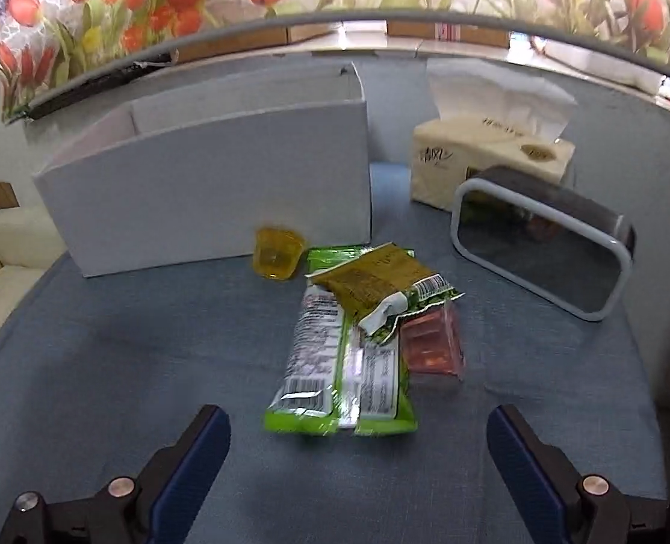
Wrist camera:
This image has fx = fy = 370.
depth reading for the spot at pixel (577, 407) (m):
0.171
nearer to lens (the spot at pixel (235, 37) / the spot at pixel (238, 134)):
spot at pixel (238, 134)
the spot at pixel (155, 150) vs the spot at pixel (323, 496) nearer camera:
spot at pixel (323, 496)
range to the spot at pixel (257, 274) (m):
0.284
depth reading for the spot at pixel (572, 162) (m):
0.261
